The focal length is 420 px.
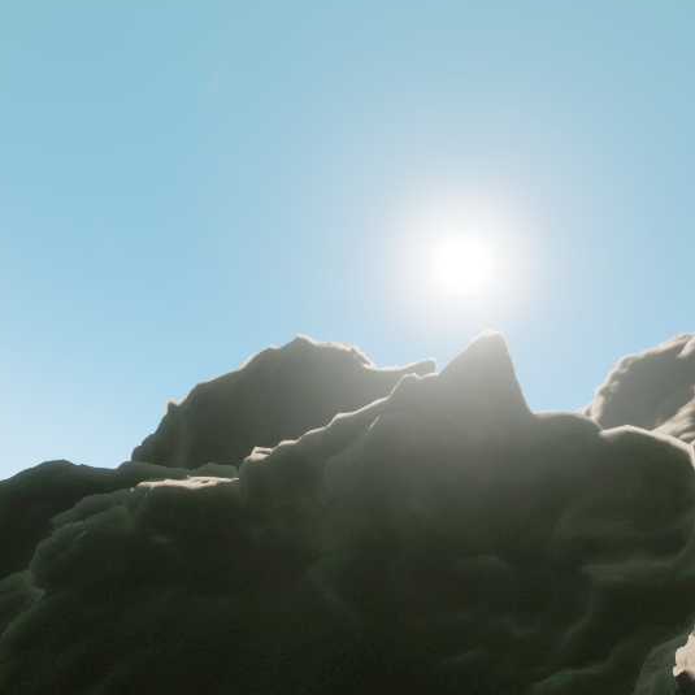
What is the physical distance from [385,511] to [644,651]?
770 centimetres

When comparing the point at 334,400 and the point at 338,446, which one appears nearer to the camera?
the point at 338,446

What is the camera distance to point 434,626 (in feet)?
28.7

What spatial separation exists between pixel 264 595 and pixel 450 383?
29.5 ft

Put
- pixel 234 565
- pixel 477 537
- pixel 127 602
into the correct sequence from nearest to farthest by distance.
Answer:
1. pixel 477 537
2. pixel 127 602
3. pixel 234 565

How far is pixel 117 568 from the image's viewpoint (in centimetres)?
1385

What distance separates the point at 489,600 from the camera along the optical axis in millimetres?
8289

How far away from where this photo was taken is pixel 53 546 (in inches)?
602

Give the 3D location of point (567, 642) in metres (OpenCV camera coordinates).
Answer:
(5.13, 6.93, 9.19)

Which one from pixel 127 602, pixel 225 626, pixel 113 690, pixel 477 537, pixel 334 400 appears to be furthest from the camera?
pixel 334 400

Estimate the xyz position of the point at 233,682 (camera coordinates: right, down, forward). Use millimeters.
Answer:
(-2874, 8554, 10293)

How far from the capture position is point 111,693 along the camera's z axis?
10147mm

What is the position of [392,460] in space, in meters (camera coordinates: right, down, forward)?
(1.21, 3.02, 10.68)

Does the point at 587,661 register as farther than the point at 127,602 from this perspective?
No

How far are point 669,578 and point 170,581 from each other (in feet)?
48.4

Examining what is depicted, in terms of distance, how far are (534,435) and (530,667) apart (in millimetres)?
5296

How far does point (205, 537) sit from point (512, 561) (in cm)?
1076

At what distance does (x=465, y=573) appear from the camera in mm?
8221

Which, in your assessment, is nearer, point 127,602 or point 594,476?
point 594,476

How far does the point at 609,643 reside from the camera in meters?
9.24

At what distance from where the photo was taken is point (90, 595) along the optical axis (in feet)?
42.8

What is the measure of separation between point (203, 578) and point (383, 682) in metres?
7.71

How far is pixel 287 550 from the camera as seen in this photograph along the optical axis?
1429cm
